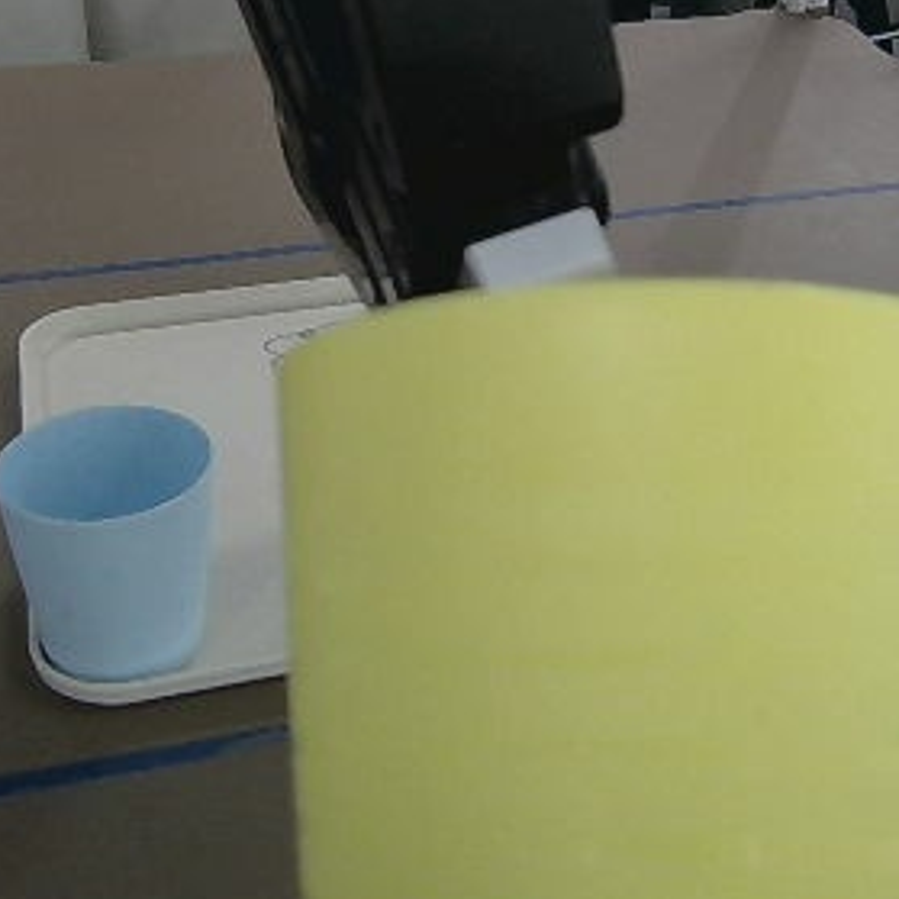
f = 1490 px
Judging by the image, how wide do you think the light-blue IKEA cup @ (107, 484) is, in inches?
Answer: 2.6
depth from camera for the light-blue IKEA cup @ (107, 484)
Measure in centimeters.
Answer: 56.4
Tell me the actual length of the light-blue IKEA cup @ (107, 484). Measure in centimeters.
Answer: 10.0
